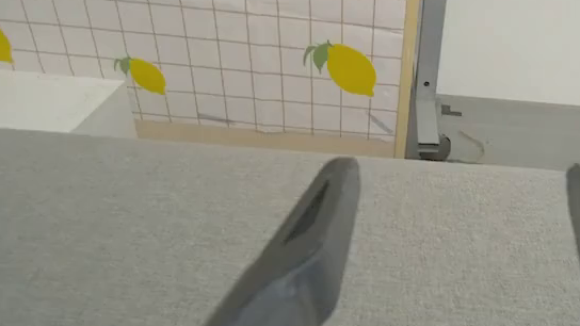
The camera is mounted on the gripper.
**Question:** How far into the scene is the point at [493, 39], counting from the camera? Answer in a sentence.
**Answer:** The image puts the point at [493, 39] at a depth of 94.1 centimetres.

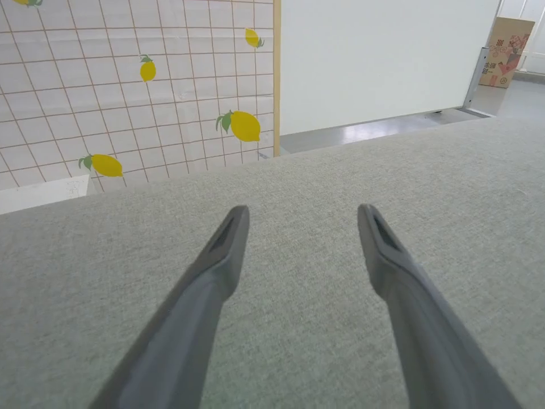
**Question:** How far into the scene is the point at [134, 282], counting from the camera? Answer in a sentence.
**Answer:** The image puts the point at [134, 282] at a depth of 13.5 centimetres.

